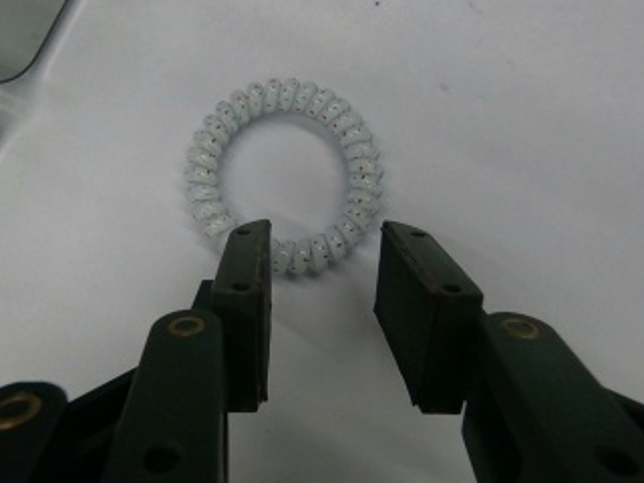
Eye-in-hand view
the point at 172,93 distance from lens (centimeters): 12.1
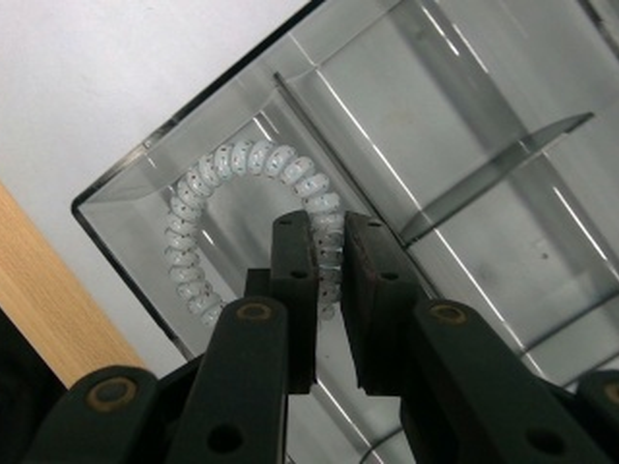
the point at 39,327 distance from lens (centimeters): 17.2
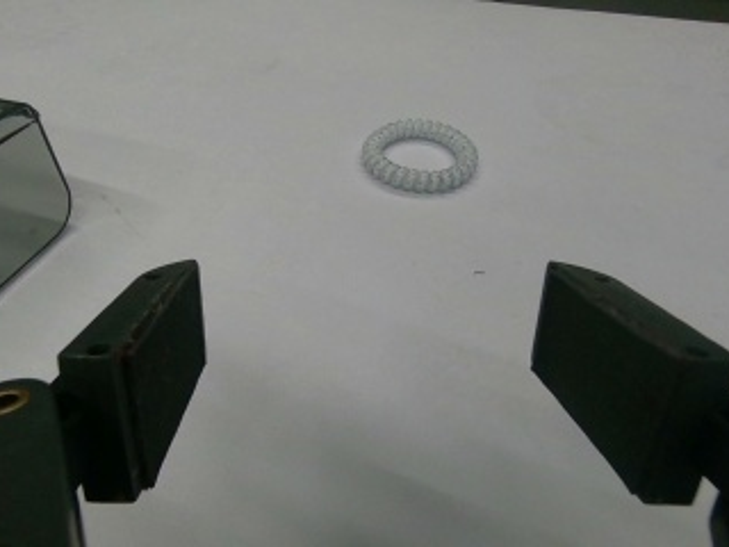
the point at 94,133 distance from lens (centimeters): 24.4
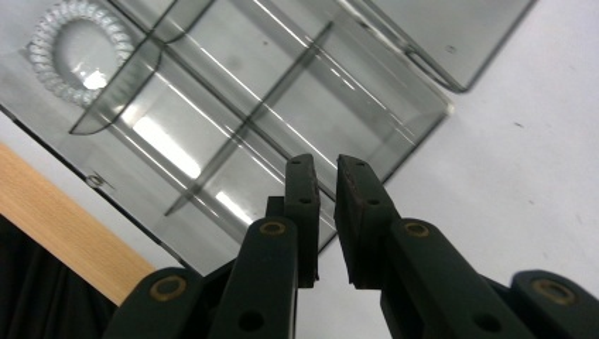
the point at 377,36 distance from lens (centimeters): 16.0
